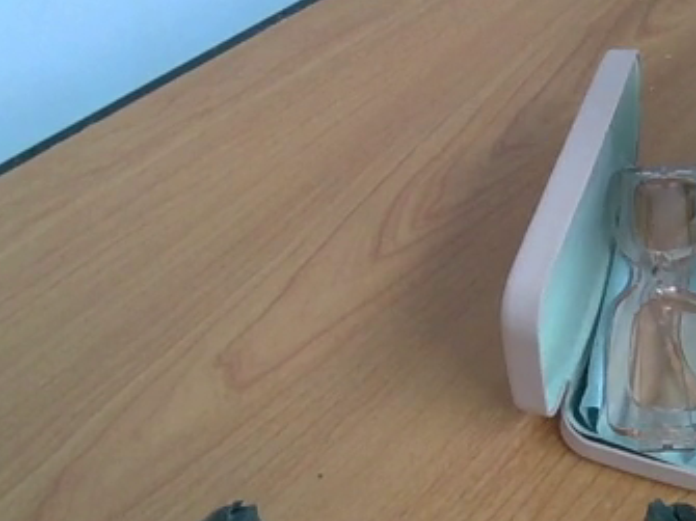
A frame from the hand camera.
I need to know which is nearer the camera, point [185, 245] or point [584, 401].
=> point [584, 401]
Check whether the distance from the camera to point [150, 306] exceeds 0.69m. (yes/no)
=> no
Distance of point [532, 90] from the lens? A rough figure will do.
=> approximately 0.47m
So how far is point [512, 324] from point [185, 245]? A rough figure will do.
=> approximately 0.20m
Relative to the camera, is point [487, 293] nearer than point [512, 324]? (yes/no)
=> no
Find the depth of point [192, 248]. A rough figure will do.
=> approximately 0.41m
